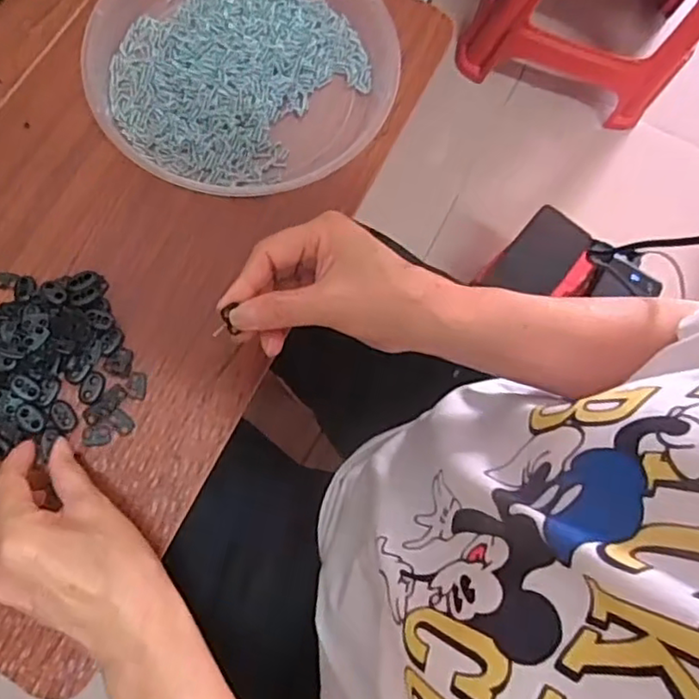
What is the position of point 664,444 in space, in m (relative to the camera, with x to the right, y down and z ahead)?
(0.116, 0.033, 0.275)

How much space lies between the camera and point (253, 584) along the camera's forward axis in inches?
17.18

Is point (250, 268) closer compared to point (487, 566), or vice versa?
point (487, 566)

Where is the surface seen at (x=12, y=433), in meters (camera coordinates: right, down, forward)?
(-0.220, 0.054, 0.375)

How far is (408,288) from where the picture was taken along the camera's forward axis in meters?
0.351

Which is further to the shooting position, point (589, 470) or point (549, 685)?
point (589, 470)

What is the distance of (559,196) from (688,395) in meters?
0.989

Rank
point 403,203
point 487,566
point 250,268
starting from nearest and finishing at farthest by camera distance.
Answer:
point 487,566 → point 250,268 → point 403,203

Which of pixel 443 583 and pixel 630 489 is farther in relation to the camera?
pixel 443 583

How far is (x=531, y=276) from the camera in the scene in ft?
3.033

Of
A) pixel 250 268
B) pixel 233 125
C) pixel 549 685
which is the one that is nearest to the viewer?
pixel 549 685

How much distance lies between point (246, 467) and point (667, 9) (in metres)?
1.235

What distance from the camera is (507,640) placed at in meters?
0.272

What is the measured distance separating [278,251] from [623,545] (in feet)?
0.673

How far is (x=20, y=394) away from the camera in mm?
376

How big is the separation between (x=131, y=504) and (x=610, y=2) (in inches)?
53.29

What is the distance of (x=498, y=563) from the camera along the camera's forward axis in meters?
0.309

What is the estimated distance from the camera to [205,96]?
1.462ft

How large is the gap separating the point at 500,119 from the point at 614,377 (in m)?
0.892

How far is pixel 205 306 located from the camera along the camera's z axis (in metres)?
0.421

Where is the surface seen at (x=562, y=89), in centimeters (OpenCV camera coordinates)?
(36.5, -47.7, 116.0)

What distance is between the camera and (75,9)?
45.6 cm
